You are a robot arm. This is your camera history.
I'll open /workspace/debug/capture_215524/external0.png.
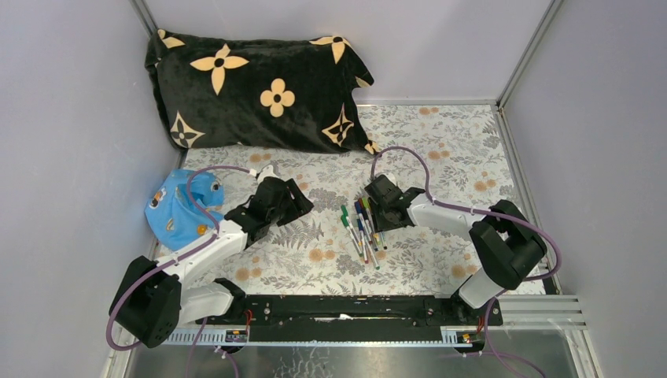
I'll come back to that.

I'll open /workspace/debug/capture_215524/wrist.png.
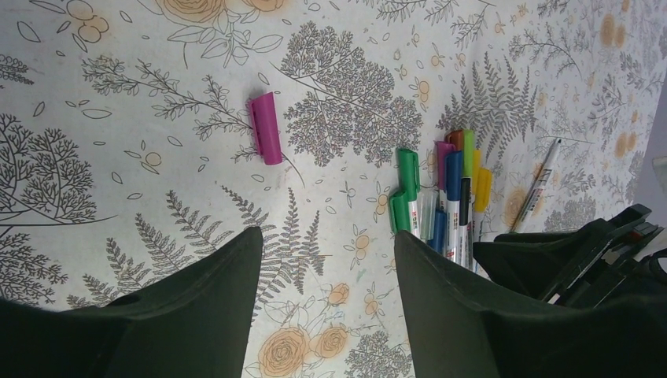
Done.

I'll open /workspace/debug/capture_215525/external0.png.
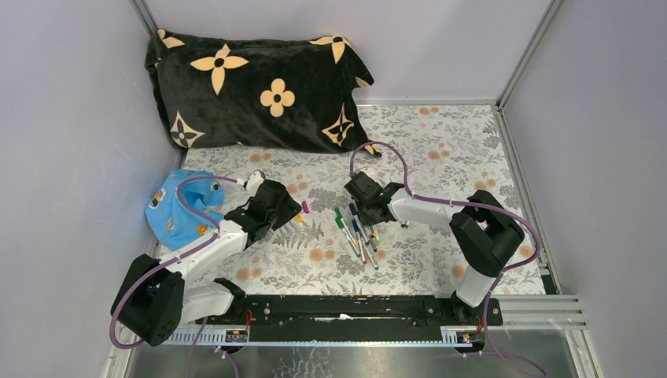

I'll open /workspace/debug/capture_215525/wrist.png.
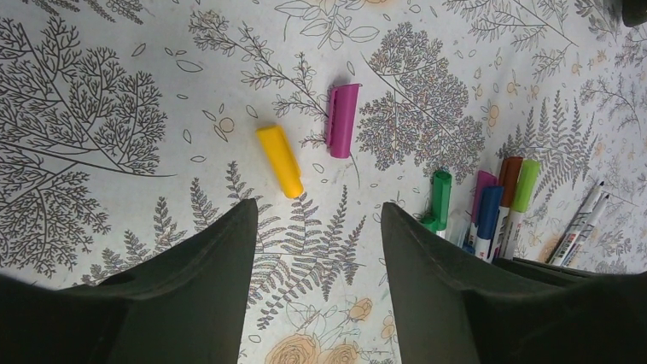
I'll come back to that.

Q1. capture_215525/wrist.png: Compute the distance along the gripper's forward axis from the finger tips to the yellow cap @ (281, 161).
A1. 1.6 inches along the approach axis.

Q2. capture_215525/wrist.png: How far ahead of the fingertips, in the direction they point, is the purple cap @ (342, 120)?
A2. Roughly 2.6 inches ahead of the tips.

